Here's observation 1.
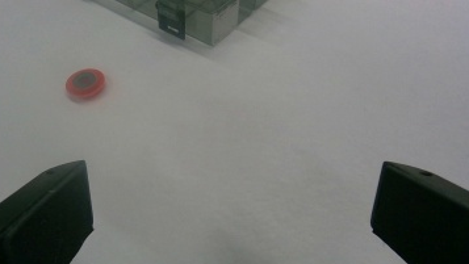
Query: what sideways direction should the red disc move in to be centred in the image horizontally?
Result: right
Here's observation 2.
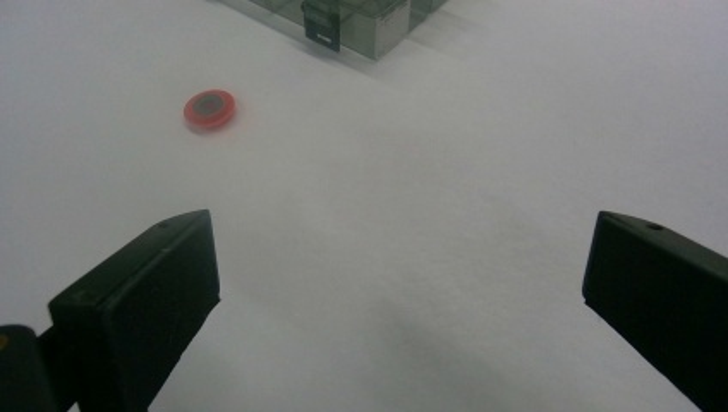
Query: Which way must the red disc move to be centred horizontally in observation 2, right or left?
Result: right
